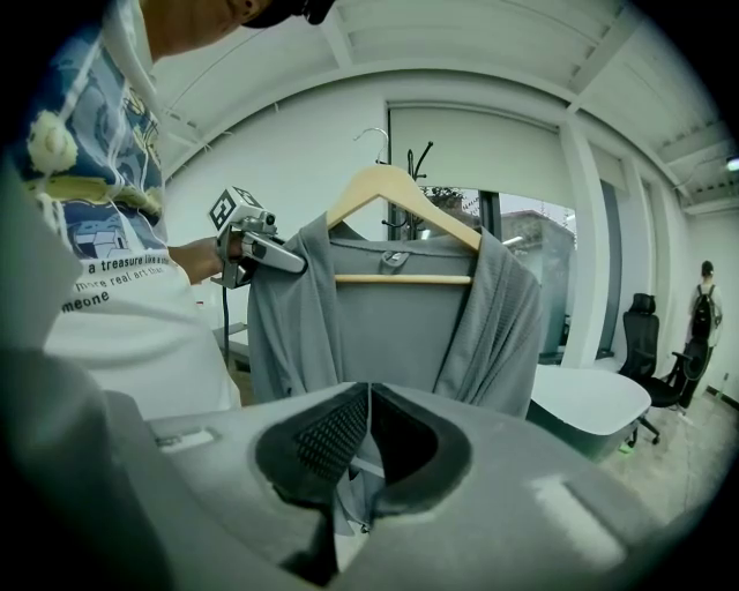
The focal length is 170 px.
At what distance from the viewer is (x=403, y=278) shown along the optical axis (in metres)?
0.231

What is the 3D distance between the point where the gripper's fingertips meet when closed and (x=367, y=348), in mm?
136

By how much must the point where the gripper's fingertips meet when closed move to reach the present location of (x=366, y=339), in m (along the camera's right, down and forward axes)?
(0.000, 0.012, 0.134)

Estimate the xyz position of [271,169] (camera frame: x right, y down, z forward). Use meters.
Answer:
(-0.732, -0.920, 1.020)

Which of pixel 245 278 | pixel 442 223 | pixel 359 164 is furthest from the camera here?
pixel 359 164

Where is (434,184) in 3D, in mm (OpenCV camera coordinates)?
(425, -737, 1021)

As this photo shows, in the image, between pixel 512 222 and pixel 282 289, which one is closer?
pixel 282 289

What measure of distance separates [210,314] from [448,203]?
1.987 meters

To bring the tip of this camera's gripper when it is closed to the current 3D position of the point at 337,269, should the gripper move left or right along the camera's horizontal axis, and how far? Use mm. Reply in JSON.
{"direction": "left", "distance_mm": 42}

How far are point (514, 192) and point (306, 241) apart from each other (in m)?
1.434

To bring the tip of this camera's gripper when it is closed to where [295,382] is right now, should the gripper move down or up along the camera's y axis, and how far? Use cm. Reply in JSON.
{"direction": "down", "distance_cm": 8.2}

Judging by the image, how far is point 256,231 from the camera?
23.9cm

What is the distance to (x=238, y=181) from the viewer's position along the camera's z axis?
3.531 feet

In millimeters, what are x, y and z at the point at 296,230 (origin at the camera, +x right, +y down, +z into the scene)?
(-483, -409, 1035)

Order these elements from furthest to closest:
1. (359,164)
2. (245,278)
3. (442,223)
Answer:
(359,164) → (245,278) → (442,223)

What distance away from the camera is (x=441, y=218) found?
0.211m

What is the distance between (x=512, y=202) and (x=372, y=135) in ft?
3.563

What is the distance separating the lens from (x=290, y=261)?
233 mm

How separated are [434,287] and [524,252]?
4.522 ft

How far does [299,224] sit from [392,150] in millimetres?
841

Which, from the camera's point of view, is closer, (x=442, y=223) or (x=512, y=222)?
(x=442, y=223)

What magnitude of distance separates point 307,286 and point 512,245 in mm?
1433

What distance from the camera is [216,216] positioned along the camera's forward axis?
0.200m

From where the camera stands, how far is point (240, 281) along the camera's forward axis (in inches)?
9.58

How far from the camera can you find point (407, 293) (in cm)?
23.4

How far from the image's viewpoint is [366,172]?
210mm
